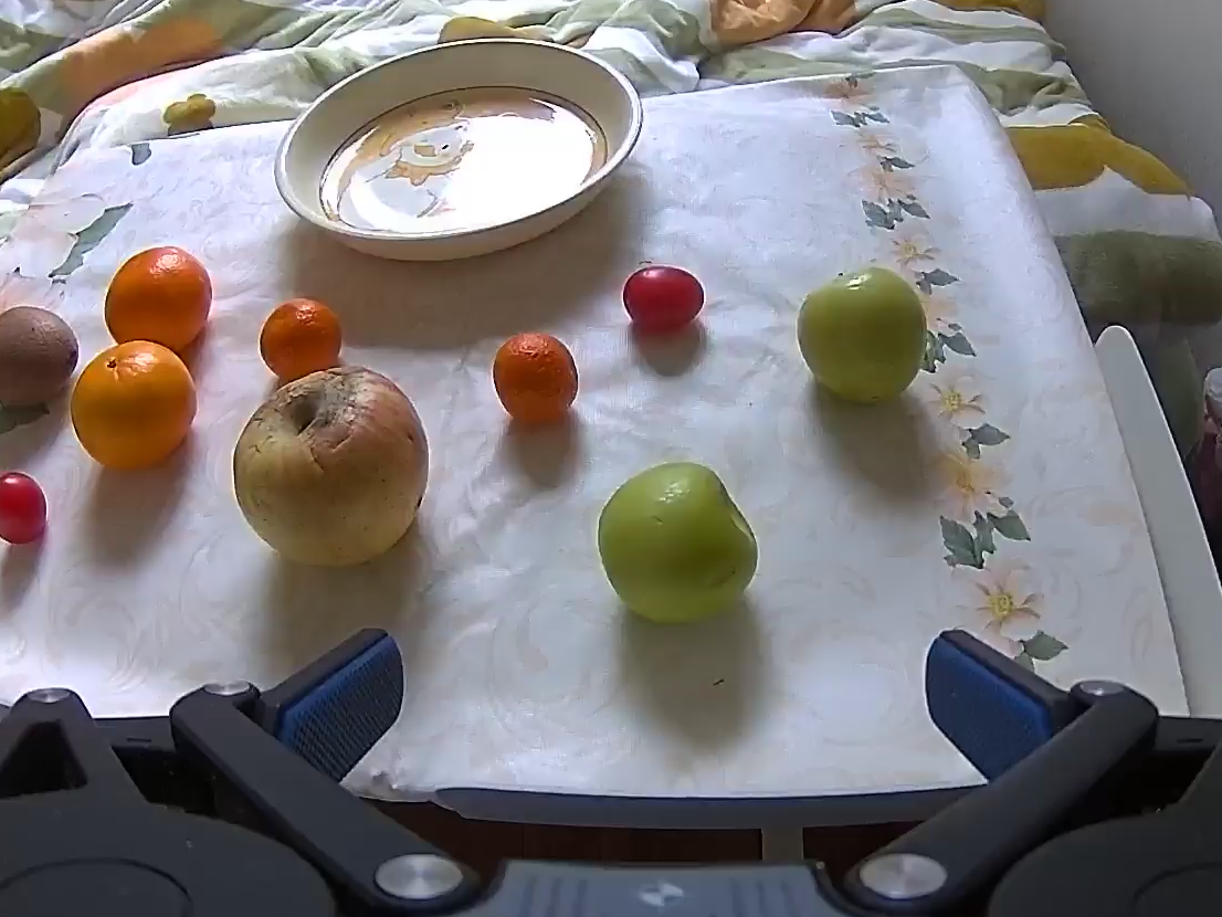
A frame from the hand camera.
**Question:** To switch this shot from landscape to portrait, suppose you rotate it a quarter turn to the right, clockwise. Would the kiwi then sit above or below the green apple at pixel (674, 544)?
**Answer:** above

**Question:** Working right-to-left across the frame, which of the green apple and the kiwi gets handled last, the kiwi or the green apple?
**Answer:** the kiwi

**Question:** If the screen darkens row by row starting at the bottom, which of the green apple or the kiwi goes dark first?
**Answer:** the green apple

